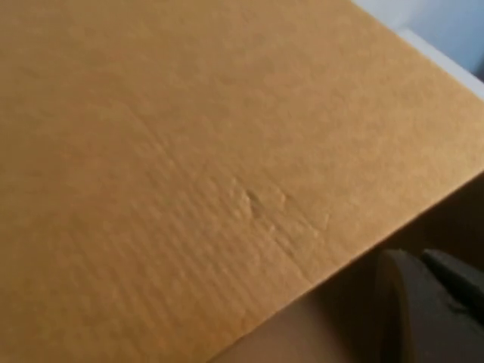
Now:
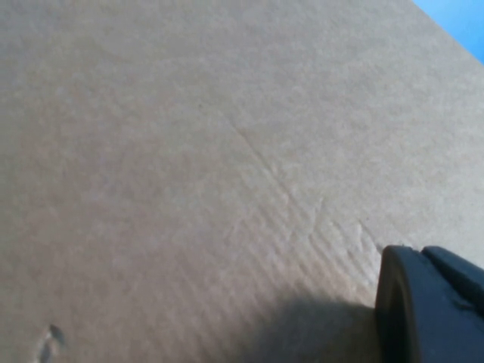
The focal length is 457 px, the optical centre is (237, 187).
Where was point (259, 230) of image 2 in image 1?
[143, 189]
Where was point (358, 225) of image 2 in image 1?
[234, 178]
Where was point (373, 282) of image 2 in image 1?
[238, 219]
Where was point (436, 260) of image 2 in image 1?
on the gripper
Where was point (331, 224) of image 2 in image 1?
[209, 179]
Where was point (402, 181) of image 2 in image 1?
[283, 140]
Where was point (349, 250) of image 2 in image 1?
[220, 197]
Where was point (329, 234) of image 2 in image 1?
[205, 187]
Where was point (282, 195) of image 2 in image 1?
[169, 162]
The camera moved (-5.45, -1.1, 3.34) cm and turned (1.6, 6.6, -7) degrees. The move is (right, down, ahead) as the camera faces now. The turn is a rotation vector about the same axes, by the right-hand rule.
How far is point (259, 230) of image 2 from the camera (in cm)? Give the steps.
Match in image 1: (143, 189)
Lens distortion: small
Corrected for the turn = (143, 189) rotated by (-1.6, -6.6, 7) degrees = (86, 187)
Shift in x = 86 - 259 = -173 px
Pixels from centre = 86 - 237 = -151 px
Depth = (focal length * move right - pixels from centre * move ahead) / shift = (457 * (-5.45) - (-151) * 3.34) / (-173) = (-2490.65 - (-504.34)) / (-173) = -1986.31 / (-173) = 11.5 cm
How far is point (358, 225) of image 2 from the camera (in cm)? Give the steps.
Match in image 1: (234, 178)
Lens distortion: small
Corrected for the turn = (234, 178) rotated by (-1.6, -6.6, 7) degrees = (182, 187)
Shift in x = 182 - 358 = -176 px
Pixels from centre = 182 - 237 = -55 px
Depth = (focal length * move right - pixels from centre * move ahead) / shift = (457 * (-5.45) - (-55) * 3.34) / (-176) = (-2490.65 - (-183.7)) / (-176) = -2306.95 / (-176) = 13.1 cm
